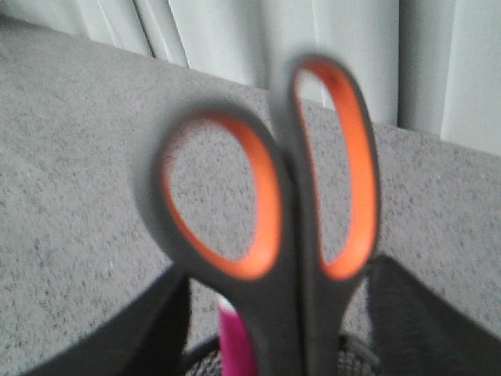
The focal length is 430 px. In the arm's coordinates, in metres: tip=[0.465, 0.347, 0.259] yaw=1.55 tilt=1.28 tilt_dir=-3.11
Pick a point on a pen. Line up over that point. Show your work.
Pen: at (238, 350)
Spot straight below the gripper: (286, 290)
Error right in the image ≈ -0.014 m
Error up in the image ≈ -0.011 m
Image right, in the arm's axes = (cos(yaw), sin(yaw)) = (cos(1.55), sin(1.55)) = (0.021, 1.000)
Image up, in the arm's axes = (-sin(yaw), cos(yaw)) = (-1.000, 0.021)
Move = error right * image right + error up * image up = -0.014 * (0.021, 1.000) + (-0.011) * (-1.000, 0.021) = (0.011, -0.014) m
Goal = tip + move = (0.465, 0.347) + (0.011, -0.014) = (0.476, 0.333) m
Length of the move = sqrt(0.011^2 + (-0.014)^2) = 0.018 m
Lined up before moving (within 0.02 m)? 0.018 < 0.02, so yes
